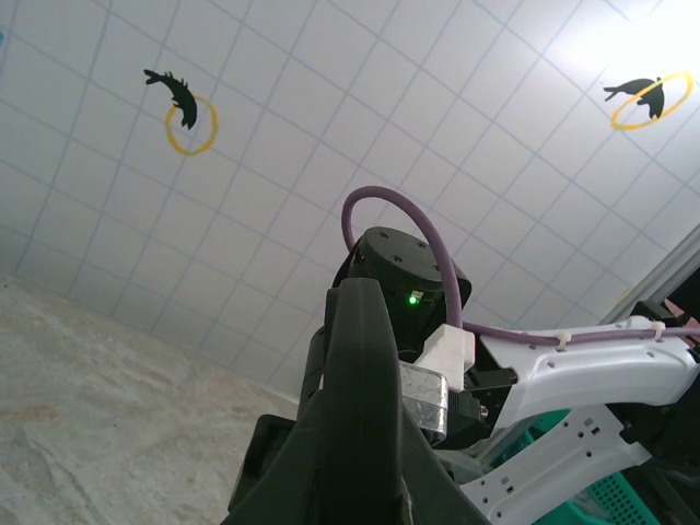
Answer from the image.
Query: Range to the spot at (627,194)?
Result: 65.8 cm.
Query: Range to the spot at (510,385)?
Result: 29.3 cm.
Query: Range to the spot at (607,141)?
Result: 62.1 cm.
Query: Range to the spot at (396,395)?
Result: 6.7 cm.
Query: Range to the spot at (527,481)?
Result: 43.2 cm.
